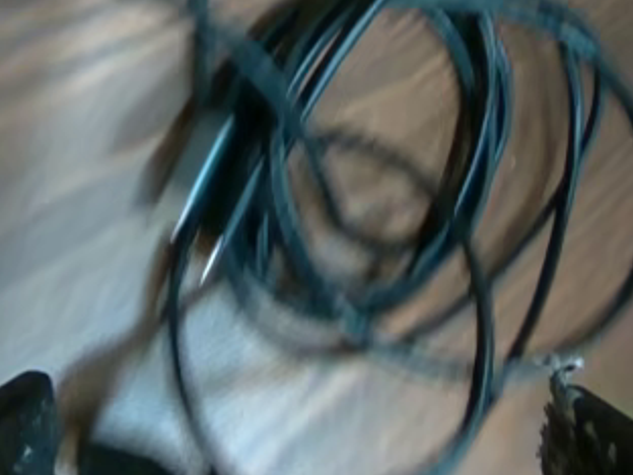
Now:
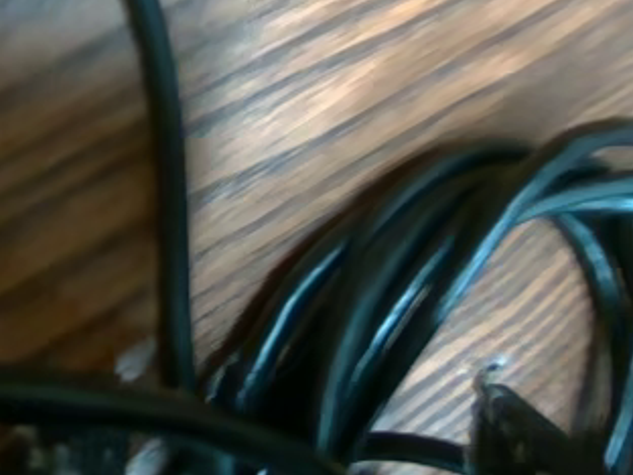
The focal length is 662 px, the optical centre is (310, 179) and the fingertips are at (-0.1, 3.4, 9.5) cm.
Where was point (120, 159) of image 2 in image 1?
out of view
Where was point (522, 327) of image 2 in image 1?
[416, 99]
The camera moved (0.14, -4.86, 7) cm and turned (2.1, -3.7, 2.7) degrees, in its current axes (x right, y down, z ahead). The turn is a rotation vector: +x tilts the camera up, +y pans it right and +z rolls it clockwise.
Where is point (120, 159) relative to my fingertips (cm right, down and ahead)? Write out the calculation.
Same point in image 1: out of view, so can't triangulate
Estimated depth ≈ 9.2 cm
Right of the camera = (x - centre x) · depth / focal length = (120 - 310) · 9.2 / 662 = -2.6 cm
Down from the camera = (y - centre y) · depth / focal length = (159 - 179) · 9.2 / 662 = -0.3 cm
From the fingertips = (right, down, depth) - fingertips = (-2.6, -0.3, 9.2) - (-0.1, 3.4, 9.5) = (-2.5, -3.7, -0.3) cm
Would closing now pinch that exact spot? no
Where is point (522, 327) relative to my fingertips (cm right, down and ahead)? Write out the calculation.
Same point in image 1: (416, 99)
Lens distortion: small
Without the rotation = (416, 99) rotated by (-2.1, 3.7, -2.7) degrees = (456, 117)
Parallax in y = 117 - 327 = -210 px
Pixels from centre = 117 - 179 = -62 px
Depth = (focal length · move down - pixels from centre · move ahead) / parallax = (662 · (-4.86) - (-62) · 7) / (-210) = (-3217.32 - (-434)) / (-210) = -2783.32 / (-210) = 13.3 cm
Right of the camera = (x - centre x) · depth / focal length = (522 - 310) · 13.3 / 662 = 4.3 cm
Down from the camera = (y - centre y) · depth / focal length = (327 - 179) · 13.3 / 662 = 3.0 cm
From the fingertips = (right, down, depth) - fingertips = (4.3, 3.0, 13.3) - (-0.1, 3.4, 9.5) = (4.4, -0.4, 3.8) cm
Would closing now pinch that exact spot? no
